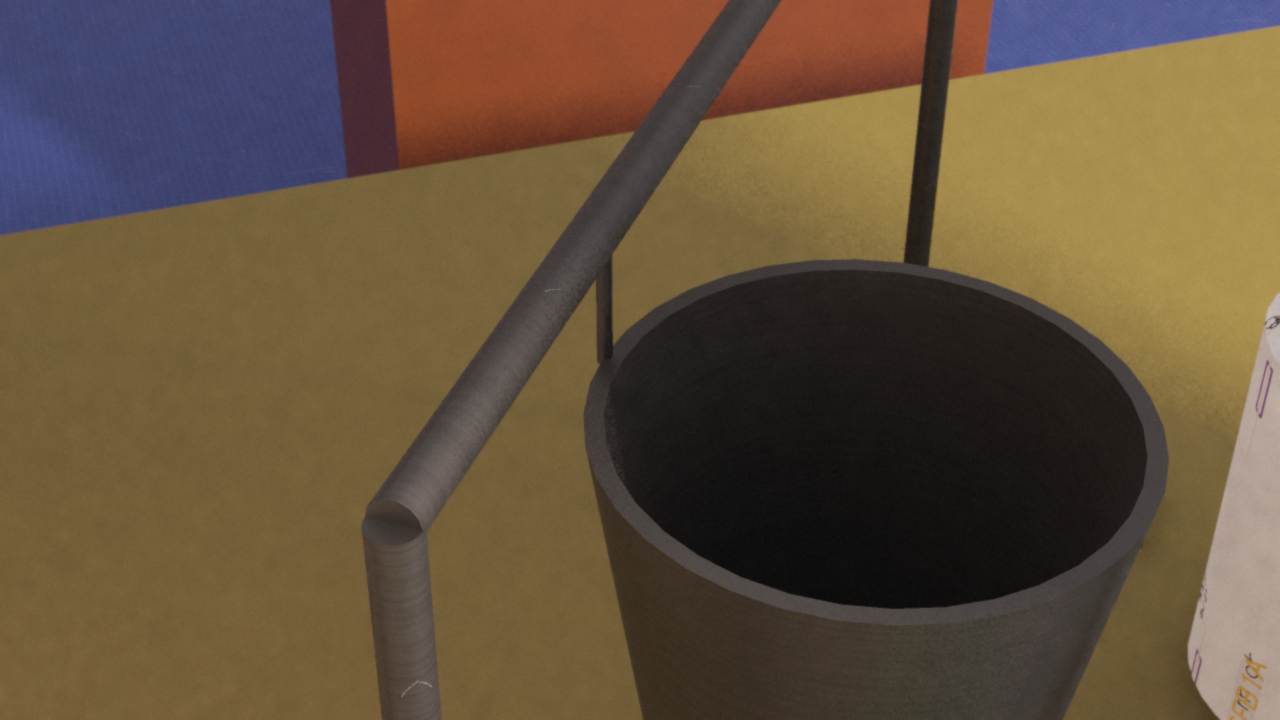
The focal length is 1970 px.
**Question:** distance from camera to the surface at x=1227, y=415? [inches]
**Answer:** 25.6

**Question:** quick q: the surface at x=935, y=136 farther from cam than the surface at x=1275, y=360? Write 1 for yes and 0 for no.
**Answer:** 1

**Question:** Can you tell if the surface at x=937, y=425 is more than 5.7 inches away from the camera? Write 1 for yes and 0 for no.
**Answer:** 1

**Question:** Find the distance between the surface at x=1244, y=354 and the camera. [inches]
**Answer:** 26.7

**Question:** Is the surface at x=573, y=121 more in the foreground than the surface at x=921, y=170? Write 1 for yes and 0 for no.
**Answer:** 0

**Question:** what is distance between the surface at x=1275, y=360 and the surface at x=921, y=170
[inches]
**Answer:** 4.9

